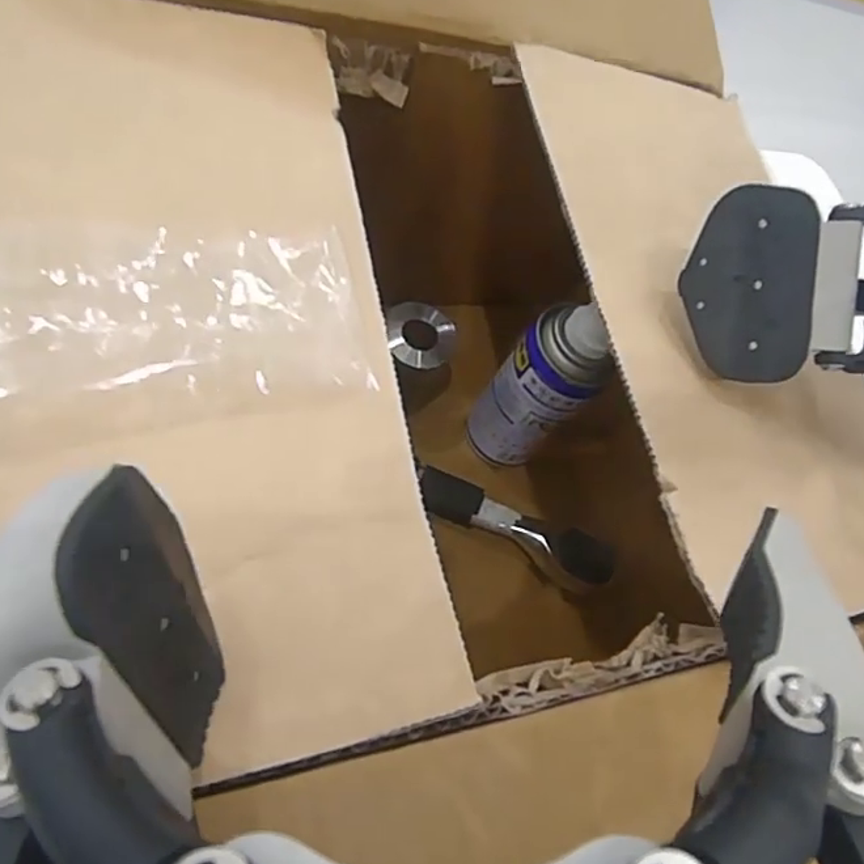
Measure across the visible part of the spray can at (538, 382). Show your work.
Physical size ≈ 3.9 cm
Endpoints: (510, 354), (572, 415)
Apparent size = √((572 - 510)² + (415 - 354)²) = 87 px
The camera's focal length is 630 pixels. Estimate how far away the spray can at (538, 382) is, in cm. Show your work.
Depth = focal length · physical size / apparent size = 630 · 3.9 / 87 = 28.2 cm
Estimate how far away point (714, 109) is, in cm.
25.7
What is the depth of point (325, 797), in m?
0.125
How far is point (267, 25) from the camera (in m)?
0.193
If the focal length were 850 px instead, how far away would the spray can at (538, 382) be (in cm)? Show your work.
Depth = focal length · physical size / apparent size = 850 · 3.9 / 87 = 38.1 cm
